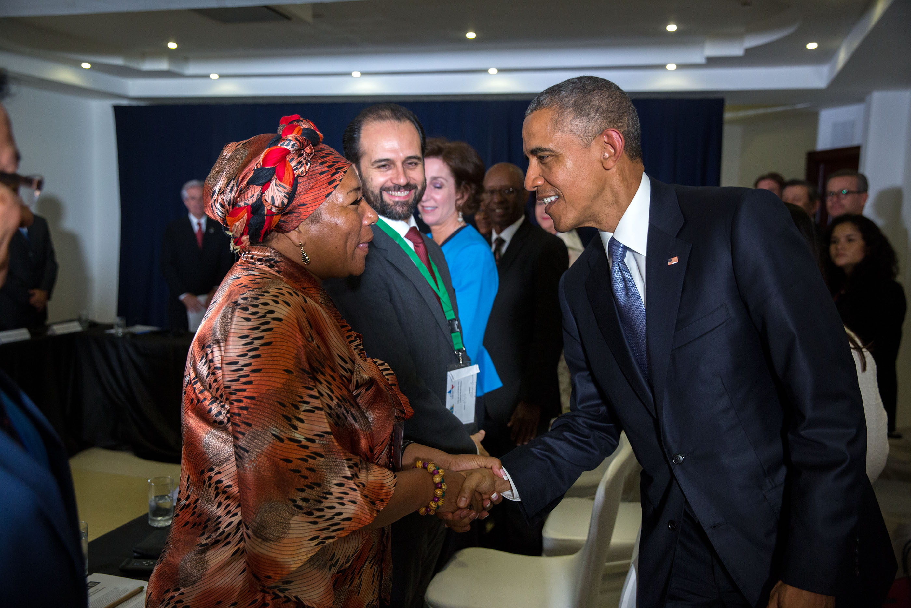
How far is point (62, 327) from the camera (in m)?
4.992
